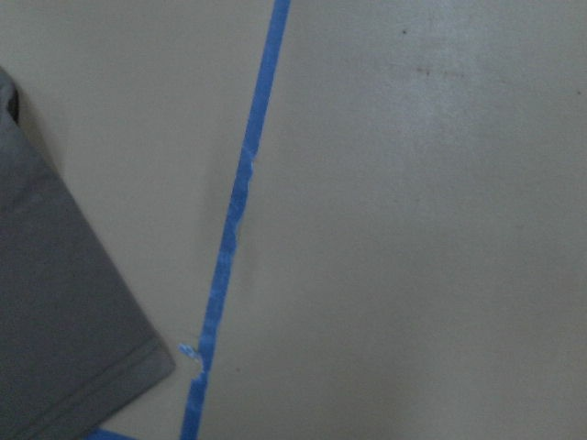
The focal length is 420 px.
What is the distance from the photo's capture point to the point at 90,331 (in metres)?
0.256

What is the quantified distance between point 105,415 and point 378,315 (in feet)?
0.559

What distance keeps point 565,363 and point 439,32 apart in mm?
196

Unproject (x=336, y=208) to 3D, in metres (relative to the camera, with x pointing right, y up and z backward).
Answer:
(0.024, 0.006, -0.245)

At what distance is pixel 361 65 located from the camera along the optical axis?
25.2cm

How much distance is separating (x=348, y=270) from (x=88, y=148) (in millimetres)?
179

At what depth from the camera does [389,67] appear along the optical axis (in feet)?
0.819

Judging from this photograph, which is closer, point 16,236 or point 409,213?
point 409,213

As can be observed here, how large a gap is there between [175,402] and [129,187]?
131 mm

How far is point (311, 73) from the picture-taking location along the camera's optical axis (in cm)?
25.4

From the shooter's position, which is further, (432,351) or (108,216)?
(108,216)

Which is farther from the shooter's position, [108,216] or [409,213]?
[108,216]

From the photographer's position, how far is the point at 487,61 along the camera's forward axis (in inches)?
9.57

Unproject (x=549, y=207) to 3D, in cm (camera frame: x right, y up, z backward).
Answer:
(13.9, 0.6, -23.0)

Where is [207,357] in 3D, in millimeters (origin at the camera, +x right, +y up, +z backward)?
(-50, -81, -245)

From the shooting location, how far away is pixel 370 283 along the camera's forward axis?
0.239 metres

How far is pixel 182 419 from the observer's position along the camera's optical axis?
24.4cm

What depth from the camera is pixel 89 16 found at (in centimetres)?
27.8

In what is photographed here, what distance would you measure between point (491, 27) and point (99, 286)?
0.912ft

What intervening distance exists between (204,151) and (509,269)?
187 mm

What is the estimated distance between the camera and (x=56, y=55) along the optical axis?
10.98 inches
